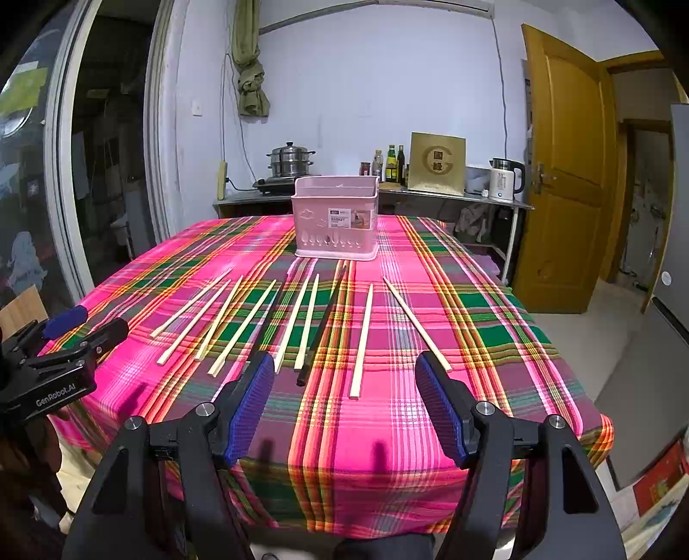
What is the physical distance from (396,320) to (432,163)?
116.9 centimetres

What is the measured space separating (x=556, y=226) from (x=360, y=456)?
173.9 centimetres

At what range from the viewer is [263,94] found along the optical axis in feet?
4.763

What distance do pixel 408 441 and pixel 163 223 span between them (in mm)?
1512

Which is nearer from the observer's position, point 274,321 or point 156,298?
point 274,321

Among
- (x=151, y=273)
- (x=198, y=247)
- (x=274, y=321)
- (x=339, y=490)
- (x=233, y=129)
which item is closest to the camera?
(x=339, y=490)

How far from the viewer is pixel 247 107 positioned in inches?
56.93

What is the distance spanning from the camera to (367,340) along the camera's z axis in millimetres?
261

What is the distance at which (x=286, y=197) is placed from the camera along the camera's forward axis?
1323 millimetres

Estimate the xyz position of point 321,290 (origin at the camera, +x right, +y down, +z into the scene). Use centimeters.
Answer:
(-2.8, 0.1, 35.7)

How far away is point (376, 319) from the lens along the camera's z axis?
0.962 feet

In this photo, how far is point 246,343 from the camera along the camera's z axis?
0.845 feet

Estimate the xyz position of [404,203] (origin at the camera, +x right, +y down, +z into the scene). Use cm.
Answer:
(39.5, -54.9, 161.0)

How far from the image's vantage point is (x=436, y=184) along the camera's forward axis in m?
1.226

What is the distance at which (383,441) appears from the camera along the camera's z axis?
0.529 feet

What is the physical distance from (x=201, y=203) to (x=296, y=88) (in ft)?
3.415

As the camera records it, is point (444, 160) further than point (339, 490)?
Yes

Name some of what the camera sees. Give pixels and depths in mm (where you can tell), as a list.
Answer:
- gold box (437, 162): 1159 mm
- pink plaid tablecloth (366, 431): 170 mm
- pink plastic utensil basket (337, 224): 436 mm
- yellow door (560, 172)
- kettle (504, 179): 1105 mm
- counter (386, 192)
